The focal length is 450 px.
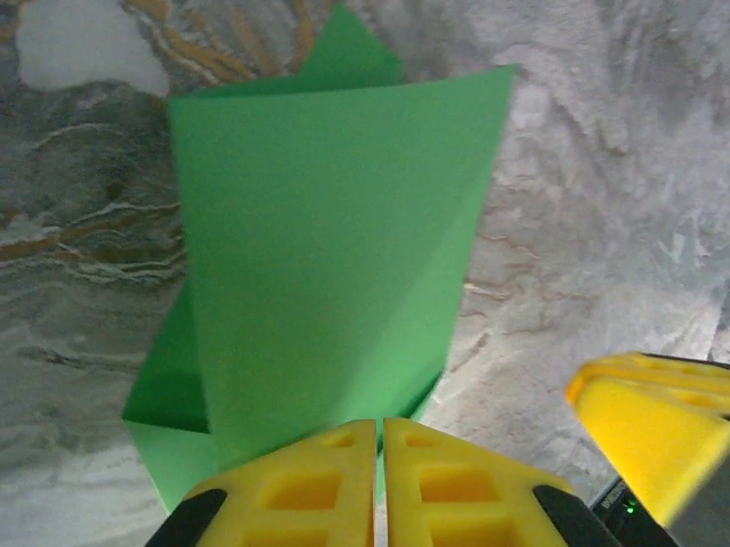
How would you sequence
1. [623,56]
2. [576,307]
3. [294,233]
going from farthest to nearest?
[576,307] > [623,56] > [294,233]

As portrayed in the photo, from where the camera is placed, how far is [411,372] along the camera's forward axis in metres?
0.144

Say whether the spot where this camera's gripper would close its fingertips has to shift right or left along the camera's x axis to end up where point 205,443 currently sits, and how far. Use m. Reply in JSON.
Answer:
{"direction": "left", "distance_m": 0.038}

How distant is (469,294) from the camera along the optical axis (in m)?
0.163

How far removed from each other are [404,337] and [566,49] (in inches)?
4.76

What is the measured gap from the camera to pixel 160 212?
8.6 cm

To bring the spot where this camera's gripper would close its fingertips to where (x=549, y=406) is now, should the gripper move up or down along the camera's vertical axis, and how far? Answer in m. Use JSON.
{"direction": "down", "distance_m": 0.037}

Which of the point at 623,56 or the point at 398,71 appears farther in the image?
the point at 623,56

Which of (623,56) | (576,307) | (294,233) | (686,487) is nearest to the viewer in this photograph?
(294,233)

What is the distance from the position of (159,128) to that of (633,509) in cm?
44.6

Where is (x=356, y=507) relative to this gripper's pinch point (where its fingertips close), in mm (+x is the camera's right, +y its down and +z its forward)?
(-3, -4, -34)

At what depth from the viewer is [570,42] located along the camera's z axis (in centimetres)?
16.2

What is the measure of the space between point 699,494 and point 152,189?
0.503 ft

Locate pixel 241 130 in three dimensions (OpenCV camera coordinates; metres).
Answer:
(-0.024, -0.027, 0.084)

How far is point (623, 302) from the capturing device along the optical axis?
275mm

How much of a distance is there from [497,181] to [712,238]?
33.7 centimetres

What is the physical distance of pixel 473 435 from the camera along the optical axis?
0.638ft

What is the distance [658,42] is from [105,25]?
0.774 feet

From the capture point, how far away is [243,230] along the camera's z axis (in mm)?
90

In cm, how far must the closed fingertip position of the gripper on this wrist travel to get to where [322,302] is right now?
3.4

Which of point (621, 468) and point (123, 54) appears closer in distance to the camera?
point (123, 54)

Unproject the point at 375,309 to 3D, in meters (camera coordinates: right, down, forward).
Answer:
(0.001, 0.009, 0.121)

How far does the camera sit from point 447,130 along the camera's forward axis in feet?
0.406

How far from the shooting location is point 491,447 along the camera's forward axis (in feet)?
0.686

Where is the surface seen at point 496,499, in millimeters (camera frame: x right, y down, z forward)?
(17, 31, 61)

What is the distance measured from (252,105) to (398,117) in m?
0.038

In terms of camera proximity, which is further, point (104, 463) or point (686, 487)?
point (686, 487)
